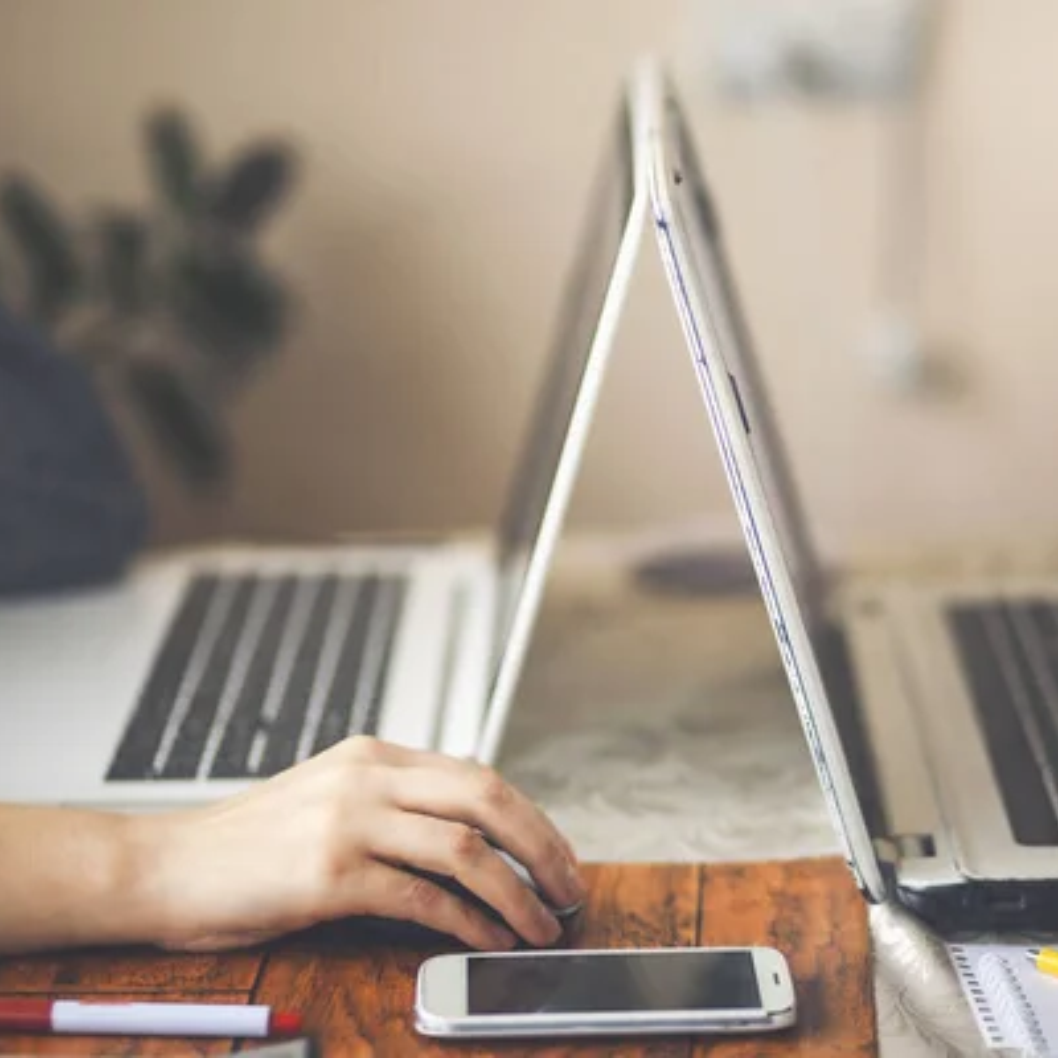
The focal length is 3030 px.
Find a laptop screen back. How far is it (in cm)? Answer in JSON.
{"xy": [752, 474], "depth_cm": 106.0}
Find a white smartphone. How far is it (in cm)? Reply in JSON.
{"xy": [604, 993], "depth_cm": 104.9}
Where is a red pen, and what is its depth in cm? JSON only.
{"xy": [104, 1017], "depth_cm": 104.8}
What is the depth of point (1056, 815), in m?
1.125
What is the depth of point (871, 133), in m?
1.606
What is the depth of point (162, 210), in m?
1.623
